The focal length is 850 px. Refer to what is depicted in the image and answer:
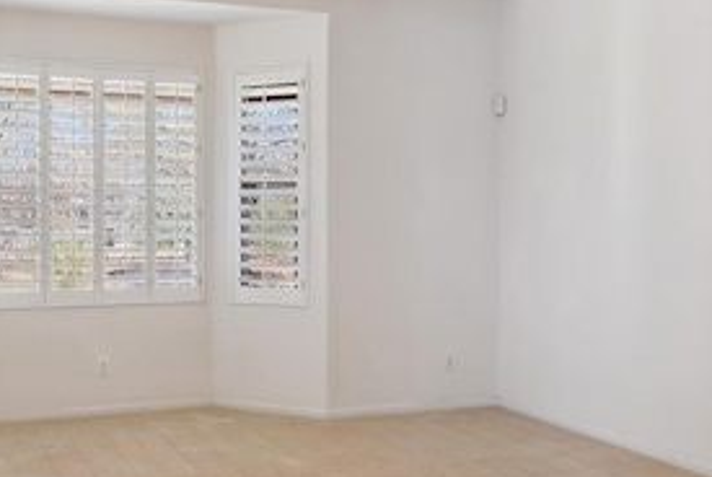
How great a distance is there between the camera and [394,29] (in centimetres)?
573

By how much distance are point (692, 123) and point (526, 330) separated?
5.95ft

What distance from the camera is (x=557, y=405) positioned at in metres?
5.66

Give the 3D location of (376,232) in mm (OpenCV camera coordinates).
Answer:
(117, -47, 5714)

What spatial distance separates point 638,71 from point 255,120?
2331 millimetres

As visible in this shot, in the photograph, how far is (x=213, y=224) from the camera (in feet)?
18.9

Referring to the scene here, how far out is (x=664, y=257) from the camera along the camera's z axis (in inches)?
193

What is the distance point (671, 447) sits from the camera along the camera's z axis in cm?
485

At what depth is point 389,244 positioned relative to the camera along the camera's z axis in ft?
18.9

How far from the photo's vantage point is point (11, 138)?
16.9 feet

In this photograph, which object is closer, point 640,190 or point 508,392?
point 640,190

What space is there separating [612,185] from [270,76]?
2217mm

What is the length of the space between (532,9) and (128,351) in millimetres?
3500

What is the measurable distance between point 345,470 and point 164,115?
261 centimetres

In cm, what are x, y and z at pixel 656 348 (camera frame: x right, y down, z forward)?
(161, 59, 495)

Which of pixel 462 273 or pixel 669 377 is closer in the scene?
pixel 669 377

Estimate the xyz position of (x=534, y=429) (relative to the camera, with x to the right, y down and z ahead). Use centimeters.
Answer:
(107, 117, 552)

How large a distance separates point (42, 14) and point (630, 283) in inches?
154

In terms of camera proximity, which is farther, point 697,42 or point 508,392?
point 508,392

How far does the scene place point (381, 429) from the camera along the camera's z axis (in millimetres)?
5382

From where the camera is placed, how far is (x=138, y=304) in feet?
18.2
